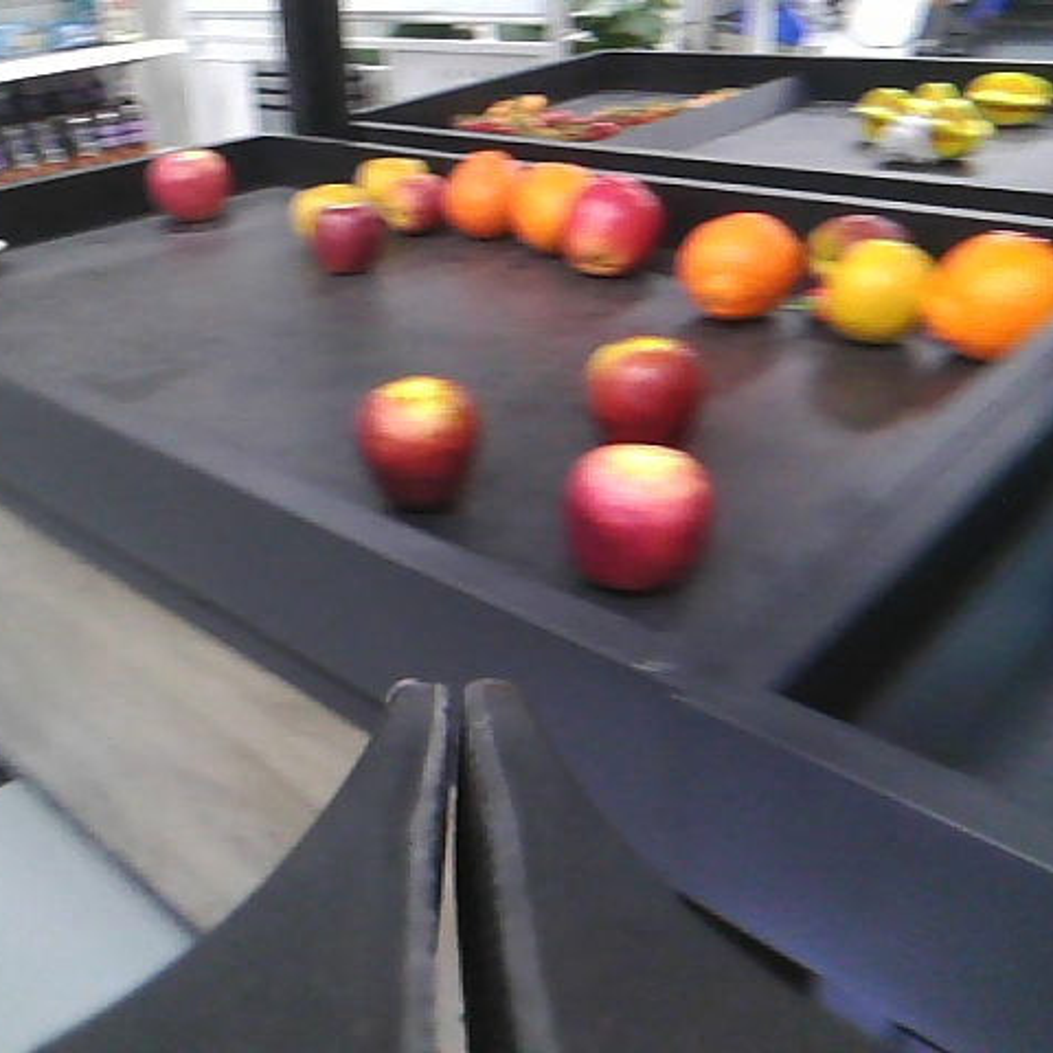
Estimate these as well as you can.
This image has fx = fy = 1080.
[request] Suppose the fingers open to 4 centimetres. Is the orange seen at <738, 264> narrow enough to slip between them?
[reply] nope
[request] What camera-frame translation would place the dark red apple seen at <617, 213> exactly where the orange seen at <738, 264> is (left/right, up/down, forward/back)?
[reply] right 8.2 centimetres, down 8.0 centimetres, back 14.1 centimetres
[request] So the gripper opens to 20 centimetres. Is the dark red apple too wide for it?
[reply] nope
